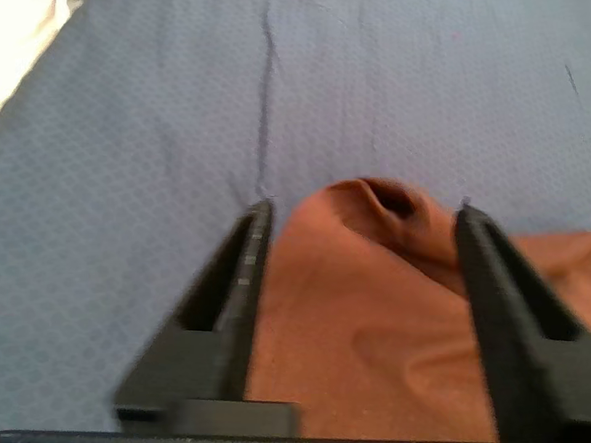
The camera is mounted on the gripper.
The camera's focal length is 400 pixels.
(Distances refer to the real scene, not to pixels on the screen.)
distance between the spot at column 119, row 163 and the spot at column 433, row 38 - 23.6 cm
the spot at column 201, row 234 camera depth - 20.0 cm
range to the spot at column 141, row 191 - 20.4 cm
